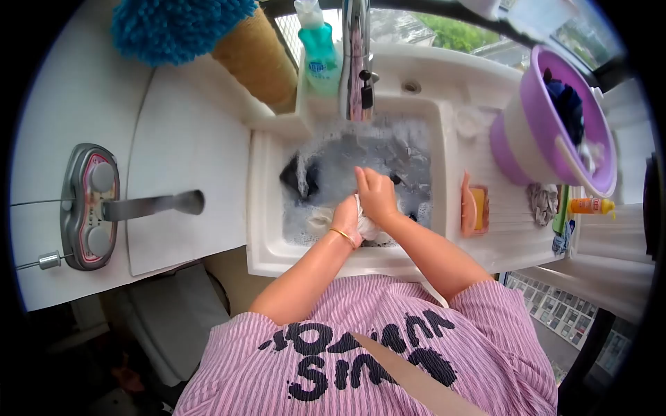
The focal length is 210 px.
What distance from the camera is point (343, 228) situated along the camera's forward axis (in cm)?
39.9

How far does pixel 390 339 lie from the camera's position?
0.746 feet

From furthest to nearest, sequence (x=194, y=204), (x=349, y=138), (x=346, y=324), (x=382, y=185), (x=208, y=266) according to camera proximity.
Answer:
1. (x=208, y=266)
2. (x=349, y=138)
3. (x=382, y=185)
4. (x=346, y=324)
5. (x=194, y=204)

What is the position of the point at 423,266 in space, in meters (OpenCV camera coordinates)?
(0.160, 0.107, 0.356)

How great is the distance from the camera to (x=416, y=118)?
549 mm

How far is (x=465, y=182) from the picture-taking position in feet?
1.481

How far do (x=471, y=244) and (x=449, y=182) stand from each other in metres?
0.178

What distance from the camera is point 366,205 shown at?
16.92 inches

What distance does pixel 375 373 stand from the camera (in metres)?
0.166

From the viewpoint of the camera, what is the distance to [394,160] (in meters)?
0.565

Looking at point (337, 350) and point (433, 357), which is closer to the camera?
point (433, 357)

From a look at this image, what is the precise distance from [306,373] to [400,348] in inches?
4.50

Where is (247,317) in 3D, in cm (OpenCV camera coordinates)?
(-14.4, 17.9, 29.4)

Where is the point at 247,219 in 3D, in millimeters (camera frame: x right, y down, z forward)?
(-231, 30, 519)

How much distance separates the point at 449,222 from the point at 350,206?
0.868ft

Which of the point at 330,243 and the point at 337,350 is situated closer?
the point at 337,350

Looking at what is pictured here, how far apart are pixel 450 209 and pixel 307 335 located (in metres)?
0.433

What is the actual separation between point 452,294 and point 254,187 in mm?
507

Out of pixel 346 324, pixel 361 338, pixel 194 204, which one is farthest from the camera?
pixel 346 324

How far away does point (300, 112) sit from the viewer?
0.464m

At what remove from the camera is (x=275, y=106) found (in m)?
0.485

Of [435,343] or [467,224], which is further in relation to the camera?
[467,224]

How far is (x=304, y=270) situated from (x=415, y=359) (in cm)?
24.2
